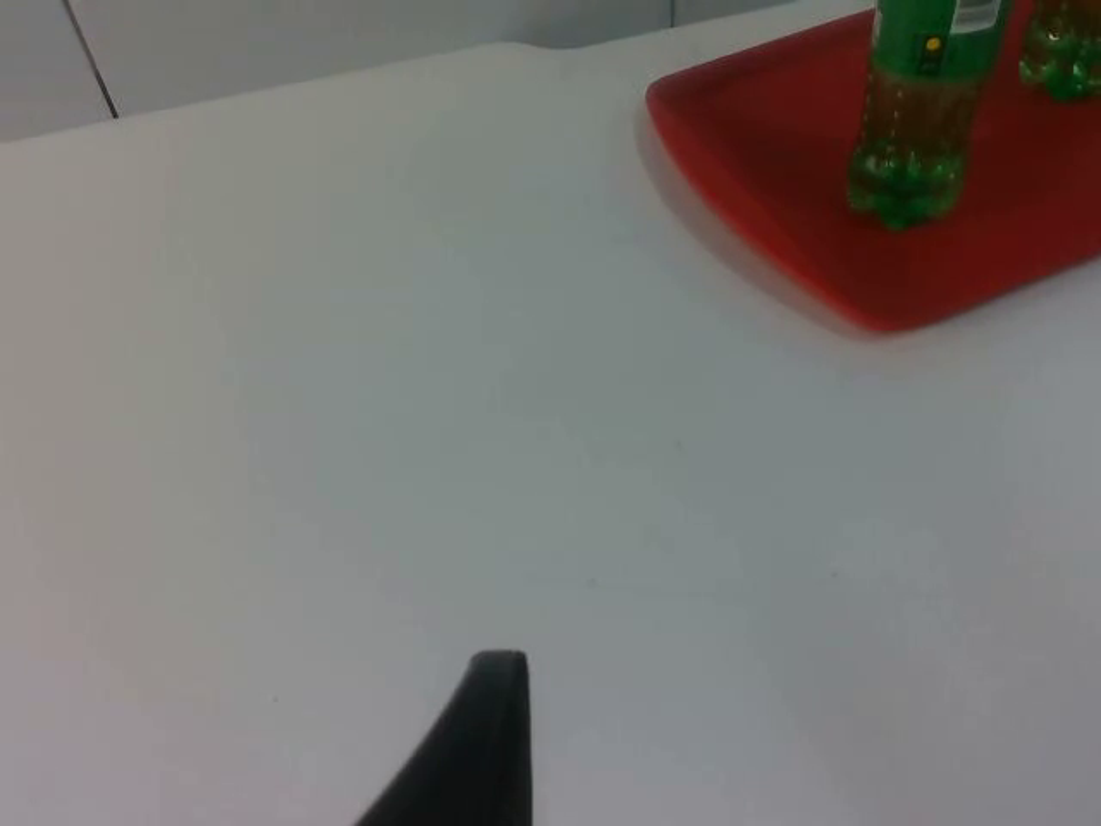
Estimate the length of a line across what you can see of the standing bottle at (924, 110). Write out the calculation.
True span ≈ 5.3 cm
Edge pixels: (865, 101), (972, 118)
Apparent span = √((972 − 865)² + (118 − 101)²) = 108 px
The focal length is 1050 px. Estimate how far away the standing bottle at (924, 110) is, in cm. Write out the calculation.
Depth = focal length × true span / apparent span = 1050 × 5.3 / 108 = 51.5 cm
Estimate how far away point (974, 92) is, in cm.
52.3
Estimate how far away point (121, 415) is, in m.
0.53
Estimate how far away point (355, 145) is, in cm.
67.2
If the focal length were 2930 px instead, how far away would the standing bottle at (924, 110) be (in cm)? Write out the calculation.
Depth = focal length × true span / apparent span = 2930 × 5.3 / 108 = 143.8 cm
